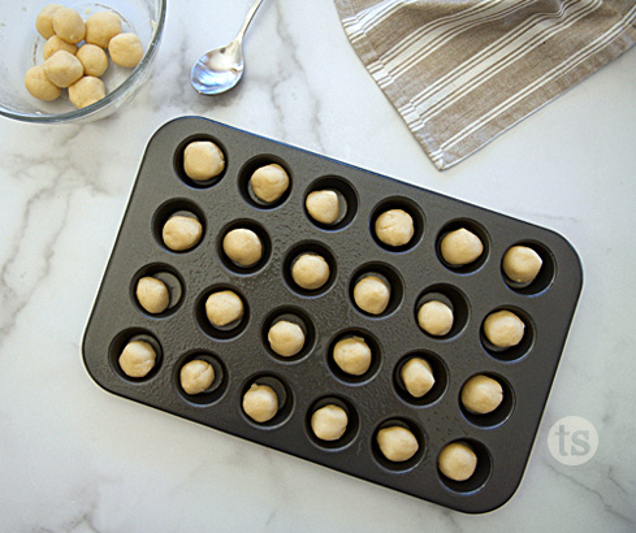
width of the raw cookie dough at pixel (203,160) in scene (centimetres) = 3
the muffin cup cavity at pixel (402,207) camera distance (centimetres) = 68
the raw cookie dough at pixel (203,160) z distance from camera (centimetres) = 65
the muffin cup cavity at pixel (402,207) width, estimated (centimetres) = 5
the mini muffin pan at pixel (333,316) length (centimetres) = 39
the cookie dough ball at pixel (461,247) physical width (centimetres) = 4
